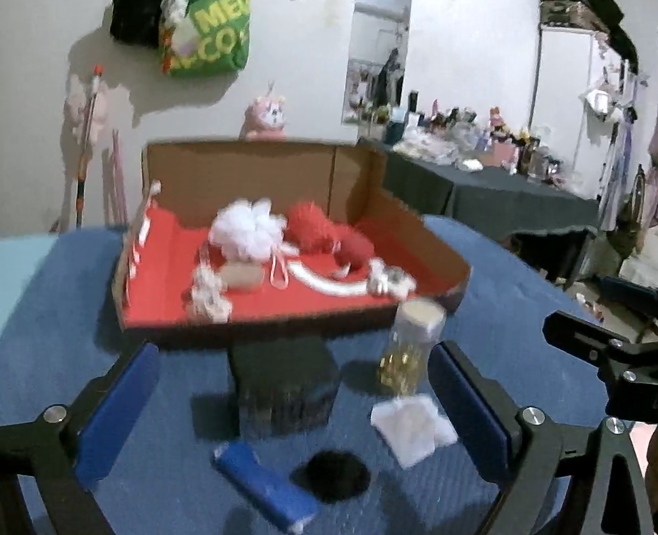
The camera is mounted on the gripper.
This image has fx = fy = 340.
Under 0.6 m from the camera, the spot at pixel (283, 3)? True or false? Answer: false
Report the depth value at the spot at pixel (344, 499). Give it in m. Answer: Depth: 0.181 m.
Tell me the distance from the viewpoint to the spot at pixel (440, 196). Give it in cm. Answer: 97.3 cm, roughly.
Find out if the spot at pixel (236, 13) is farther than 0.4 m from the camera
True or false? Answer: true
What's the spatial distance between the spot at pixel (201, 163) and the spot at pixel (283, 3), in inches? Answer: Best guess: 42.2 in.
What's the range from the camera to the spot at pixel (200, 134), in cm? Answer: The camera is 120.0 cm from the spot at pixel (200, 134).
